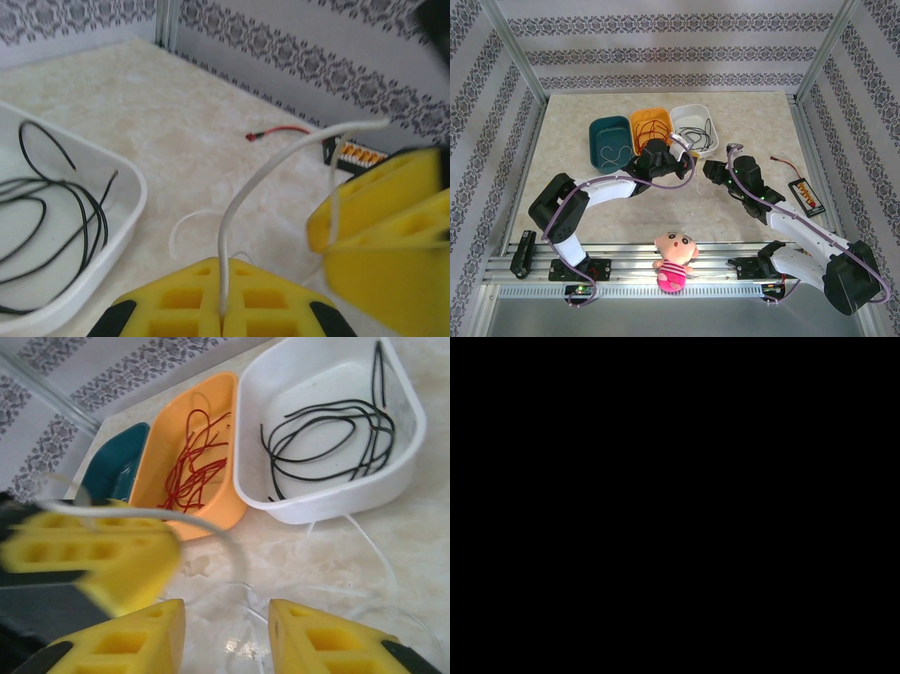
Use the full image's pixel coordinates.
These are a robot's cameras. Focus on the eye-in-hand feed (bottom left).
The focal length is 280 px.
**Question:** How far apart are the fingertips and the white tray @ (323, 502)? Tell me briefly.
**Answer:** The gap is 15.8 centimetres.

